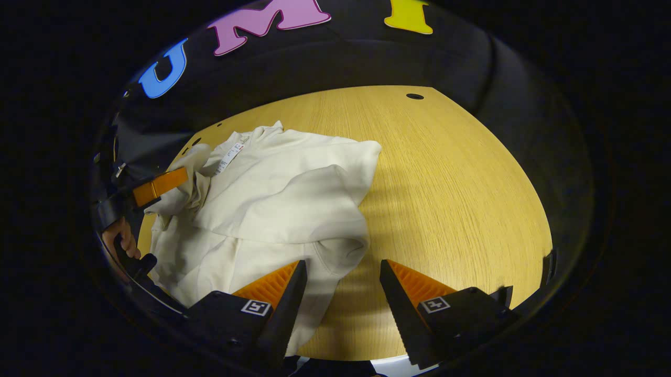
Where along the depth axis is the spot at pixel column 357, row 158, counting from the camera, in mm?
about 243 mm
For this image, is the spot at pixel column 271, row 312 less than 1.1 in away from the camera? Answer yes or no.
no
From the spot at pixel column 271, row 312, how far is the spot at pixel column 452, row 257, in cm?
about 19.6 cm
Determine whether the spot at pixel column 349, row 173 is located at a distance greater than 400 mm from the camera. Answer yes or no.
no
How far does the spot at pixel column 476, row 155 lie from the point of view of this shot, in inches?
about 9.3 in
